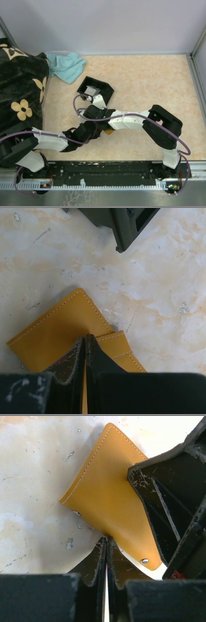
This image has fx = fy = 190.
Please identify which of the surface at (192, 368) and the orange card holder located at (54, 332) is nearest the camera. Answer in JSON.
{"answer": "orange card holder located at (54, 332)"}
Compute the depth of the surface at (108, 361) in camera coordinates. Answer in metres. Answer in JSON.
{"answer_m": 0.090}
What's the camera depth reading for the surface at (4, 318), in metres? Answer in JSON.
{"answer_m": 0.143}
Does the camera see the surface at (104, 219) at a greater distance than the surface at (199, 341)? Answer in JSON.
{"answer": false}
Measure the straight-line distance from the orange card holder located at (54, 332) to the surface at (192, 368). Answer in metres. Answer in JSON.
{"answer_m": 0.149}
